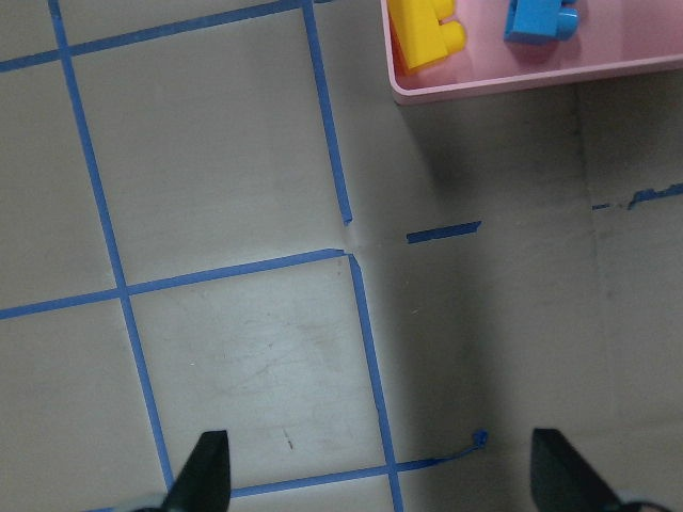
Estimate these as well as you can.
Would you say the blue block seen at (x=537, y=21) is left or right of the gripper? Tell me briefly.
right
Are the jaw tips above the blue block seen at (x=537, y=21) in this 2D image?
No.
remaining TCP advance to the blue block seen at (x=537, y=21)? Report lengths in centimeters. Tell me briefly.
29.4 cm ahead.
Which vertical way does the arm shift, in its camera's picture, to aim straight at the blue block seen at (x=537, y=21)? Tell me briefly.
Camera frame says up.
